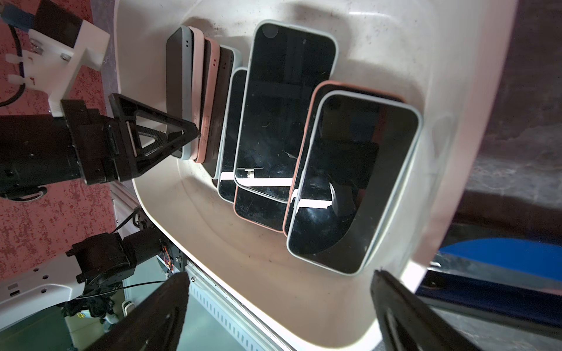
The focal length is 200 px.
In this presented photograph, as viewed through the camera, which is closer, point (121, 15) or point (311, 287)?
point (311, 287)

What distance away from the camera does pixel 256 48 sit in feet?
0.574

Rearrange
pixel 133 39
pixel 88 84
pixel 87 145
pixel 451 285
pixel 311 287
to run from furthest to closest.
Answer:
1. pixel 88 84
2. pixel 133 39
3. pixel 311 287
4. pixel 87 145
5. pixel 451 285

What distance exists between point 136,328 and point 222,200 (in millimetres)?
256

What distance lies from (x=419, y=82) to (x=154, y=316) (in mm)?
200

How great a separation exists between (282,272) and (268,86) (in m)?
0.184

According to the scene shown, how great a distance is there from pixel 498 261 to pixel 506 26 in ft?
0.426

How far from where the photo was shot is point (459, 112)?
3.33 inches

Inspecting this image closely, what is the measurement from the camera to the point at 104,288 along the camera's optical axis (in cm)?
35.7

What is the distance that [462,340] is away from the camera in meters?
0.057

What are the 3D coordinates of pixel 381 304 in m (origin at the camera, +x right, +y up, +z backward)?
(0.046, -0.055, -0.087)

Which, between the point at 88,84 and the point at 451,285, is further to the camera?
the point at 88,84

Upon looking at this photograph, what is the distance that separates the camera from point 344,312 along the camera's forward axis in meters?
0.170

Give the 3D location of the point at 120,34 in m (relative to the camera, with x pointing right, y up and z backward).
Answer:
(-0.197, 0.161, -0.245)

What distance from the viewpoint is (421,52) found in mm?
140

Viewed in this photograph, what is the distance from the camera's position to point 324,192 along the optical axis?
0.175 meters

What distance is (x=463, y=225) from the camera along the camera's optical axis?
0.132 m

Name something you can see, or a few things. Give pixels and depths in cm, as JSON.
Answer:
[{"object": "grey-edged phone", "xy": [353, 178], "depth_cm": 16.6}]
